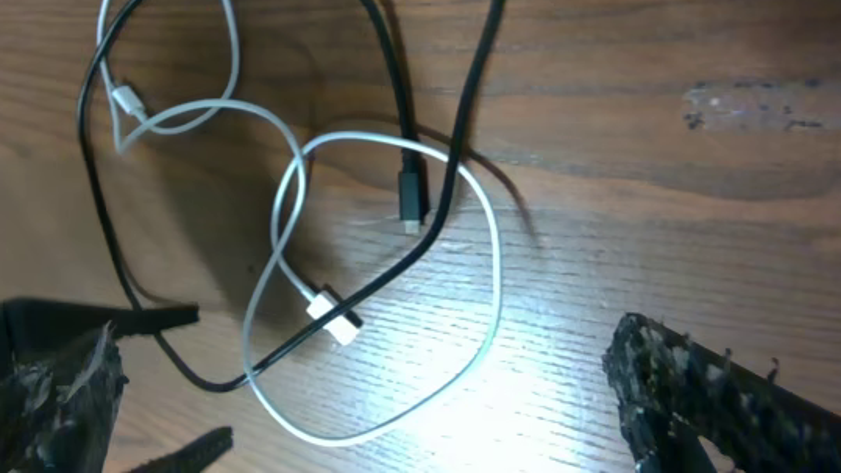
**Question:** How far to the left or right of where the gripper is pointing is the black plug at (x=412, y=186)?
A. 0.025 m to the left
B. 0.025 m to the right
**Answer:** B

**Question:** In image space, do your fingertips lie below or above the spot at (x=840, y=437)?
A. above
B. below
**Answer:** A

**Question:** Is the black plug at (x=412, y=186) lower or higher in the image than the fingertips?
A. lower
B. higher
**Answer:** B

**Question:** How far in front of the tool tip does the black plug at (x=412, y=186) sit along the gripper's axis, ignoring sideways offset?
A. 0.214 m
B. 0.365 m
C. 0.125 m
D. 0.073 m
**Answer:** C

